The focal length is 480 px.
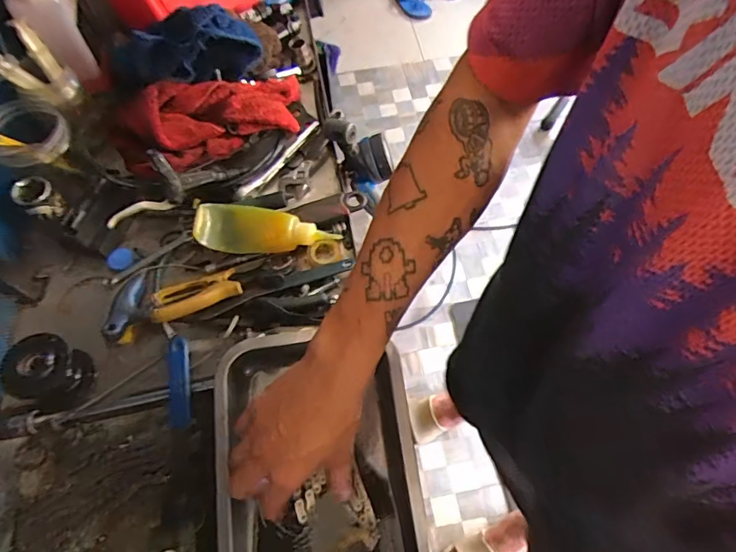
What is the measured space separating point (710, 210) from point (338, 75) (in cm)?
194.2

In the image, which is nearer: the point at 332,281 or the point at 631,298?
the point at 631,298

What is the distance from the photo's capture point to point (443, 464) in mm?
1328

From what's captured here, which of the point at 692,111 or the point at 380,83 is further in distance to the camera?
the point at 380,83

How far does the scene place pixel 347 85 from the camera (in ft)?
6.418

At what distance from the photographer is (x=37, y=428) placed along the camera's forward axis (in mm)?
503

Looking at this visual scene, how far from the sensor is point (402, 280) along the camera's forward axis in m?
0.366

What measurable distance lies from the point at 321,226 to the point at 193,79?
26.0cm

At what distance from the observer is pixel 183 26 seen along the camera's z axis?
0.572 m

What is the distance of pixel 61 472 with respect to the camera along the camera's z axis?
1.611ft

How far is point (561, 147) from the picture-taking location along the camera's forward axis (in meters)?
0.331

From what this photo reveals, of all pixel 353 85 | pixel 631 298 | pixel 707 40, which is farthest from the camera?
pixel 353 85

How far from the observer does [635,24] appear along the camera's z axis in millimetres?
240

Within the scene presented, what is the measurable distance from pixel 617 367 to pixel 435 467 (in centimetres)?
113.6

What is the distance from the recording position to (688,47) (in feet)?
0.700

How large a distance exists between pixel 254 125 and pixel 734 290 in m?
0.564

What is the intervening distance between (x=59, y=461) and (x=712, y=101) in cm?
61.4

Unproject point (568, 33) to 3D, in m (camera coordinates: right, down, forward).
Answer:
(0.119, -0.144, 0.283)

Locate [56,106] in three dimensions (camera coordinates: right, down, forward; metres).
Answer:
(-0.393, -0.214, 0.601)

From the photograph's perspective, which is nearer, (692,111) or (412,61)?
(692,111)

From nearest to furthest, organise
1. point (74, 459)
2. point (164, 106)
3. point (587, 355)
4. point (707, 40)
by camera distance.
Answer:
point (707, 40) < point (587, 355) < point (74, 459) < point (164, 106)

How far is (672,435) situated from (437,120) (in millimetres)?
250

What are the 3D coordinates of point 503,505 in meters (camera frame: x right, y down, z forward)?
(0.364, 0.617, 1.280)
